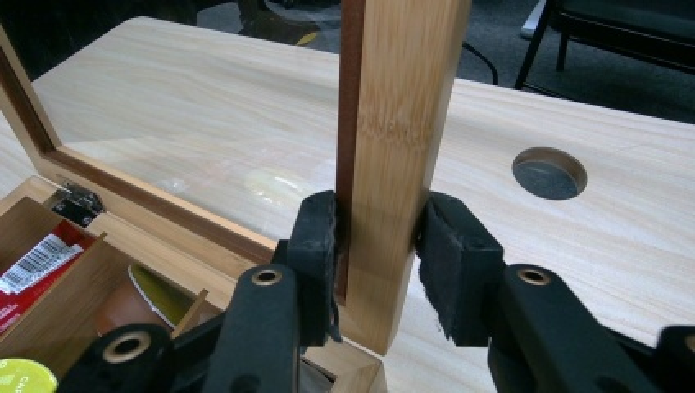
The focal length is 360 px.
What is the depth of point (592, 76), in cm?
121.8
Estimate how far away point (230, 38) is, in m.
0.42
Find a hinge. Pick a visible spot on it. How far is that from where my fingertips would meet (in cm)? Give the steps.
Where the fingertips would meet: pixel (374, 217), depth ≈ 11.2 cm
Hinge: pixel (77, 205), depth ≈ 19.4 cm
Forward = object depth - fingertip depth = 19.4 - 11.2 = 8.2 cm
Right of the fingertips ≈ -15.6 cm
Down from the fingertips ≈ -0.1 cm
Distance = √(forward² + right² + down²) = √(8.2² + (-15.6)² + (-0.1)²) = 17.6 cm
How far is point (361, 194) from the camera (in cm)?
8.0
